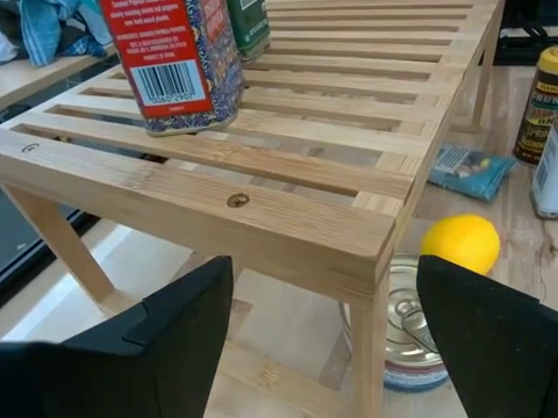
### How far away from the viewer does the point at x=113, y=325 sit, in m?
I'd say 0.069 m.

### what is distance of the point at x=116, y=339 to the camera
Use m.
Its depth is about 0.063 m.

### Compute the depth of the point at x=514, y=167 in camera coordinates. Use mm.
Somewhere near 401 mm.

